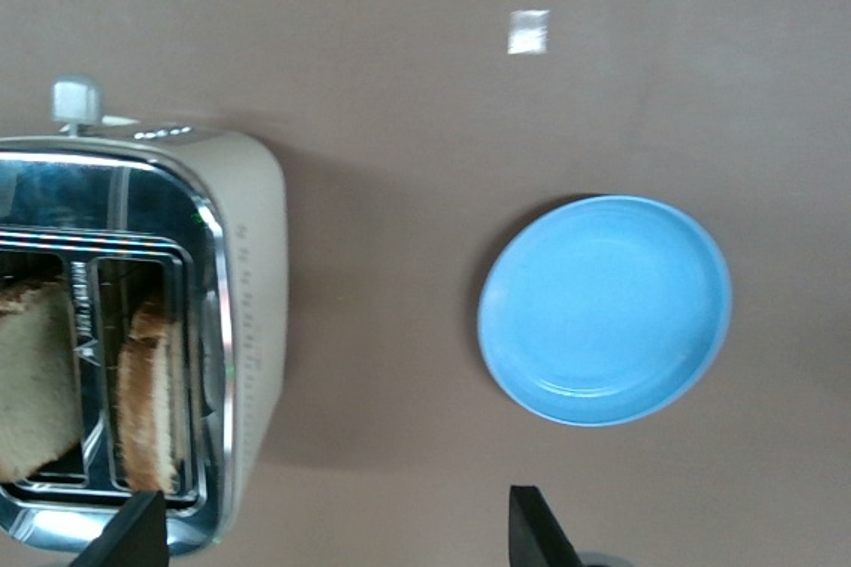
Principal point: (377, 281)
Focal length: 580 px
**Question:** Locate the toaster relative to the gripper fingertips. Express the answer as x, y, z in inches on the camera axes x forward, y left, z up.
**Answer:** 4.5, 4.3, 3.8

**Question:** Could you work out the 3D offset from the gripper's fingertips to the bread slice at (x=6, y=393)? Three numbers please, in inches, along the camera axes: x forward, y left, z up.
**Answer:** 4.8, 6.9, 0.2

